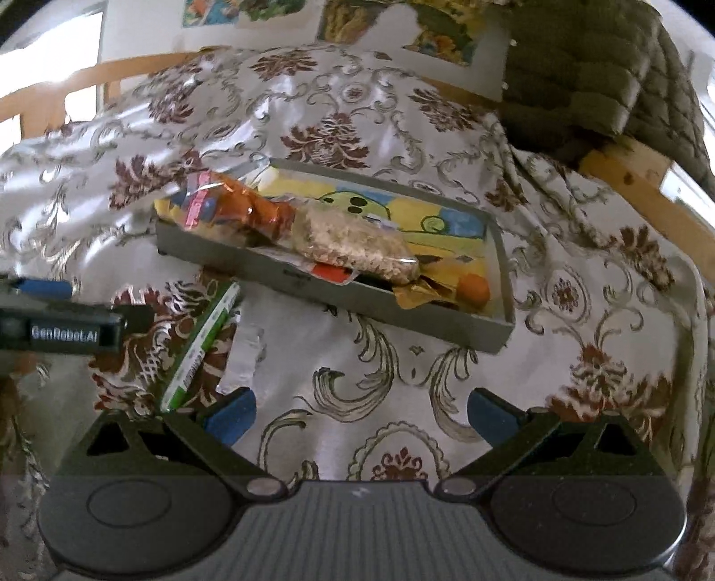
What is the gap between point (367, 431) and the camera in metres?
0.215

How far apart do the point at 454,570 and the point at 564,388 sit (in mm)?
280

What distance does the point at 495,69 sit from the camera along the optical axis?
861mm

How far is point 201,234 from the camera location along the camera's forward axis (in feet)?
0.907

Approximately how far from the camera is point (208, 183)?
0.870ft

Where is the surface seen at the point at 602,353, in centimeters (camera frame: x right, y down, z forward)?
(25.8, 4.6, 28.7)

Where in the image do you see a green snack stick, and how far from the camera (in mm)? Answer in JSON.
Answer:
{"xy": [201, 344], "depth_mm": 231}

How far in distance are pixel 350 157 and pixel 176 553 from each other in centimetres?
61.1

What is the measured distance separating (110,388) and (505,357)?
315 mm

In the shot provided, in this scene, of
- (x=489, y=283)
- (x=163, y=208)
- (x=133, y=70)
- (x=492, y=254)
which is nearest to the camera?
(x=163, y=208)

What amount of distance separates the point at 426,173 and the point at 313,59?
41.7 centimetres

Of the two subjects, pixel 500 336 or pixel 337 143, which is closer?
pixel 500 336

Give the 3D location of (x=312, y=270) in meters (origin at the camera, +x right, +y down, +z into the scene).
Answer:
(-0.038, -0.031, 0.252)

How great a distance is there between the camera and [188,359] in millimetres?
217

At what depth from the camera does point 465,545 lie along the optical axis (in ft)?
0.130

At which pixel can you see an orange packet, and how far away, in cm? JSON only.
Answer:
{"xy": [254, 207], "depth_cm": 27.7}

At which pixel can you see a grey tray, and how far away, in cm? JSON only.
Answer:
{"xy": [233, 257], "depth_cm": 27.6}

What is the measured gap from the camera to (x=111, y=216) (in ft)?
0.932

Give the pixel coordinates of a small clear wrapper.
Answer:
(243, 357)

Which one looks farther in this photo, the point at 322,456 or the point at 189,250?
the point at 189,250

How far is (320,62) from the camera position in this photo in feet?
2.010
